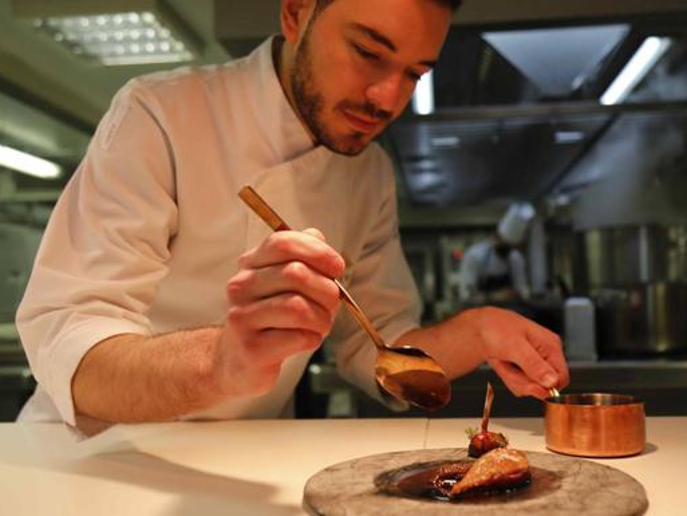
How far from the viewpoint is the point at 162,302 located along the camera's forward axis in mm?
1368

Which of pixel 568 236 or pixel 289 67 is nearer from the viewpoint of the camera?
pixel 289 67

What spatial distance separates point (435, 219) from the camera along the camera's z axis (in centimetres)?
814

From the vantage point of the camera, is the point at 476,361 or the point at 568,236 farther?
the point at 568,236

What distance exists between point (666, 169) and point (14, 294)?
375 cm

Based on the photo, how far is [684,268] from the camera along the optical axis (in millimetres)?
3758

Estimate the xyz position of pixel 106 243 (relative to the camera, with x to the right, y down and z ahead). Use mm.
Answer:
(-365, -23, 1149)

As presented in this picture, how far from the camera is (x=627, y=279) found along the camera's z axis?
3.77 m

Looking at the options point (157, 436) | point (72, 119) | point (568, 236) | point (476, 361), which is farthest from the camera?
point (568, 236)

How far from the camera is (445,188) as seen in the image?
6.28 metres

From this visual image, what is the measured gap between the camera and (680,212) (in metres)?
4.06

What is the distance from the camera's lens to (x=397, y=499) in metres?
0.71

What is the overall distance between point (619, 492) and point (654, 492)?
78 millimetres

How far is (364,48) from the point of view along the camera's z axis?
1169mm

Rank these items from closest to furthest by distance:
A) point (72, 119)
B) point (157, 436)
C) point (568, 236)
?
point (157, 436) → point (72, 119) → point (568, 236)

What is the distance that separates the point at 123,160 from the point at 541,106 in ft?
6.55

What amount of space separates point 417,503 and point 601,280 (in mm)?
3505

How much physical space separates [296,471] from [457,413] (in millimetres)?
1640

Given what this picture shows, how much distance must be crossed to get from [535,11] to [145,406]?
1.41m

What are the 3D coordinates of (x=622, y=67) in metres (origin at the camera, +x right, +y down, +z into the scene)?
(0.95, -0.65, 2.47)

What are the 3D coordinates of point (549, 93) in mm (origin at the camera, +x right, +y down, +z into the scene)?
(836, -668, 2963)

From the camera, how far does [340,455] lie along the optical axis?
3.22ft

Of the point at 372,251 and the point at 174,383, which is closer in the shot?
the point at 174,383
